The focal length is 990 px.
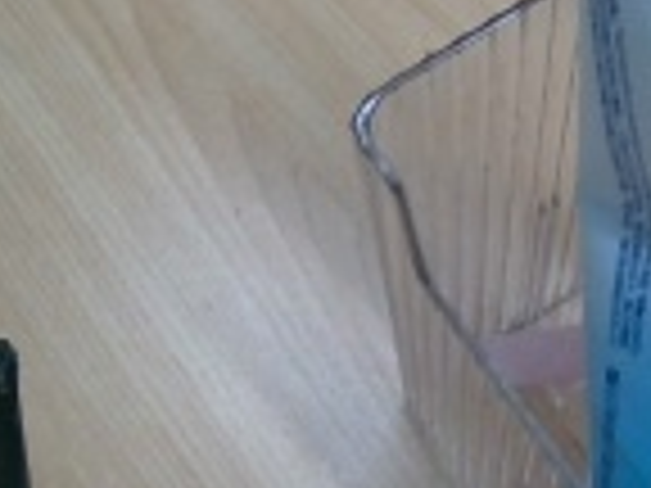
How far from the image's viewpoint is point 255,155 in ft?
0.927

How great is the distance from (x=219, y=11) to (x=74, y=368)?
4.85 inches

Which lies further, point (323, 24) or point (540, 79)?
point (323, 24)

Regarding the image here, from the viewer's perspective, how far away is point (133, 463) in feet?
0.780

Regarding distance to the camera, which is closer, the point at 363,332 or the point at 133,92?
the point at 363,332

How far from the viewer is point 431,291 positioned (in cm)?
15.8

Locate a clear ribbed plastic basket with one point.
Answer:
(431, 228)

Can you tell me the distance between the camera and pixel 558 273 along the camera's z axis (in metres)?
0.227

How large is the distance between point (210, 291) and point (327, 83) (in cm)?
7.5

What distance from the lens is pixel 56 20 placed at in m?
0.318

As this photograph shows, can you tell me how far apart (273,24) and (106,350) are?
11.5 cm

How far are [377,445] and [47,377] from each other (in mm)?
85

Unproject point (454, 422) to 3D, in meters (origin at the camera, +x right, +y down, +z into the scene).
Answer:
(0.026, 0.035, 0.191)

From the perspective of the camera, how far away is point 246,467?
0.234m

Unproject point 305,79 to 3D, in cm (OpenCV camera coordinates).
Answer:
(-0.5, -4.8, 29.6)

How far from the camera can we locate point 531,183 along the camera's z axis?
0.195 m

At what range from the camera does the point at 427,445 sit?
0.232 metres

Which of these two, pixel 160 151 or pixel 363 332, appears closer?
pixel 363 332
